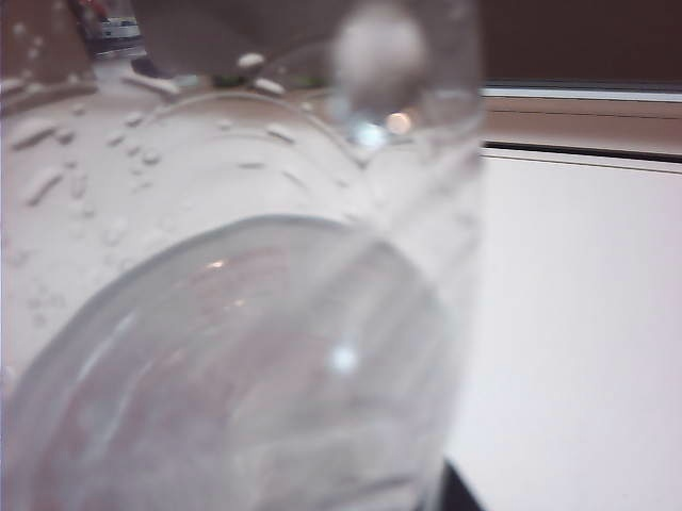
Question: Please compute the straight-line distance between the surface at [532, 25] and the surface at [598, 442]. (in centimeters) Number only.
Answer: 39.8

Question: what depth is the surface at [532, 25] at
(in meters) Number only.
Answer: 0.451

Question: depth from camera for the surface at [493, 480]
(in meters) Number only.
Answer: 0.176

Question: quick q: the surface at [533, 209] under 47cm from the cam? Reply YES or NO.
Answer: YES

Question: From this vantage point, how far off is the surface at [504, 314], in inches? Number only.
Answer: 9.6

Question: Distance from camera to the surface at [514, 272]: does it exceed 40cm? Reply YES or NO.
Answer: NO

